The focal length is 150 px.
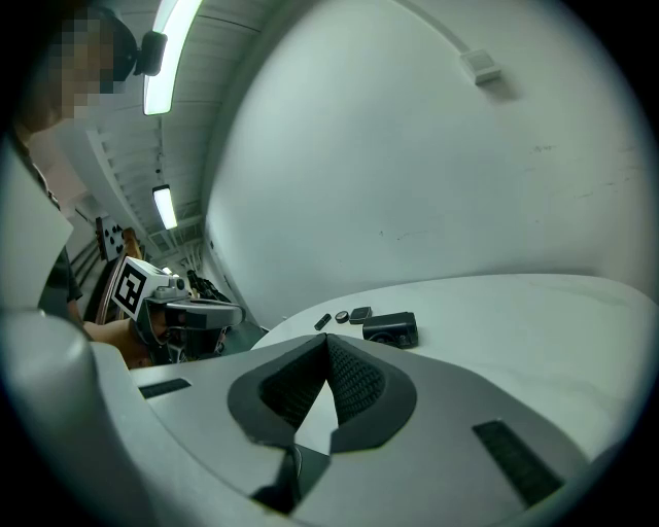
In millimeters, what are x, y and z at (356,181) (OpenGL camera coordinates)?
(99, 298, -544)

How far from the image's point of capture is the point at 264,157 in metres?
0.811

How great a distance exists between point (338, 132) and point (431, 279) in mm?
656

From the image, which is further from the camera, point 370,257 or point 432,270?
point 370,257

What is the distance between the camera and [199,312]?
0.512 feet

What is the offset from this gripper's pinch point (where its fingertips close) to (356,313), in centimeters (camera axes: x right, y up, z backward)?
(9.3, -12.0, -38.4)

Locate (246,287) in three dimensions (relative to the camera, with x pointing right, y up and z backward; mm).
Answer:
(-1169, -376, -1994)

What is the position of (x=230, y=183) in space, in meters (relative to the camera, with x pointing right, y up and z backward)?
(-0.949, 0.729, -1.231)

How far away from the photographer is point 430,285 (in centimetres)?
46.7

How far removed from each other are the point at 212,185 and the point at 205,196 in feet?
1.926

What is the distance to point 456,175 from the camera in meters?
0.340

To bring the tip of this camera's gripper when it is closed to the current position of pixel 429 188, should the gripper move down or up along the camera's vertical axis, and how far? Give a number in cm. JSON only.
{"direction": "up", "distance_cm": 27.4}

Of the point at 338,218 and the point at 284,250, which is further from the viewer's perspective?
the point at 284,250

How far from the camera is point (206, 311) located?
16.2cm

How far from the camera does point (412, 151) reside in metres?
0.389

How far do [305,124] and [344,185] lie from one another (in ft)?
1.181

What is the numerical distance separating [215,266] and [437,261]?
4035 millimetres

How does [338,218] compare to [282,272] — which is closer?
[338,218]

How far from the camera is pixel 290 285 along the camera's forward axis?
1.145 metres

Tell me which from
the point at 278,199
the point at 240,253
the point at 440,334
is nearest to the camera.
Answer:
the point at 440,334

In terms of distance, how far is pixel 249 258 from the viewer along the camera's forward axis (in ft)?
4.928

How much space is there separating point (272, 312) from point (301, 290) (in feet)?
2.822

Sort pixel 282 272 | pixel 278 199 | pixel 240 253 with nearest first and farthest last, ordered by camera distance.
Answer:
1. pixel 278 199
2. pixel 282 272
3. pixel 240 253

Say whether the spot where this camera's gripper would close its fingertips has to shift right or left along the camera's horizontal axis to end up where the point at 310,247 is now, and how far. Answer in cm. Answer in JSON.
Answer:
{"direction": "left", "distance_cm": 10.4}

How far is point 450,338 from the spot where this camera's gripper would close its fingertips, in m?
0.322

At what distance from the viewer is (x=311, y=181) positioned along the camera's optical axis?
0.670 metres

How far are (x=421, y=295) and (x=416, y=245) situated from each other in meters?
0.173
